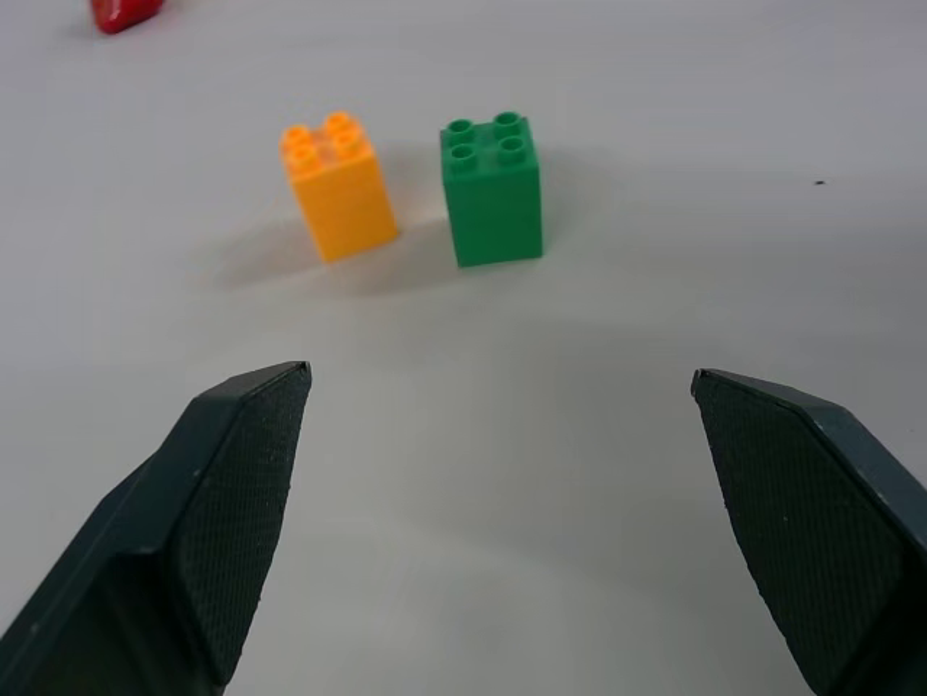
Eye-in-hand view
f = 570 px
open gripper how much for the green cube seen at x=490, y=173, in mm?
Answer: about 31 mm
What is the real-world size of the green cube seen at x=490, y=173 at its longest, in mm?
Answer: about 50 mm
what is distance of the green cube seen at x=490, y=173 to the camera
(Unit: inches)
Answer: about 7.3 in
